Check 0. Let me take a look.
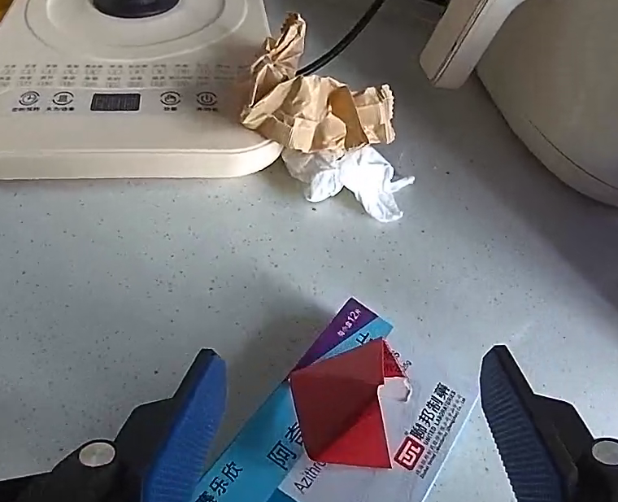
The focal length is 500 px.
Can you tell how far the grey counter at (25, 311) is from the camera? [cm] roughly 17.7 cm
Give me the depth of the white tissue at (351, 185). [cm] roughly 23.8 cm
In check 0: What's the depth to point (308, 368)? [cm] roughly 15.8 cm
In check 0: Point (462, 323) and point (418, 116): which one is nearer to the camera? point (462, 323)
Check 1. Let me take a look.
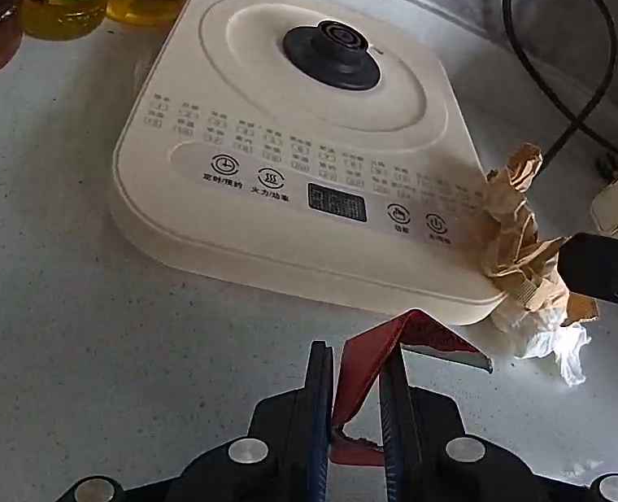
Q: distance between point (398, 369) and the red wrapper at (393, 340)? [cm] roughly 1.0 cm
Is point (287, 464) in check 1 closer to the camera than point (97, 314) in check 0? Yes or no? yes
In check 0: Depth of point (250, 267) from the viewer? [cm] roughly 21.6 cm
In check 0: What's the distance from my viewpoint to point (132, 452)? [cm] roughly 8.1 cm
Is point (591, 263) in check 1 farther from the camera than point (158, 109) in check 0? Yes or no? no
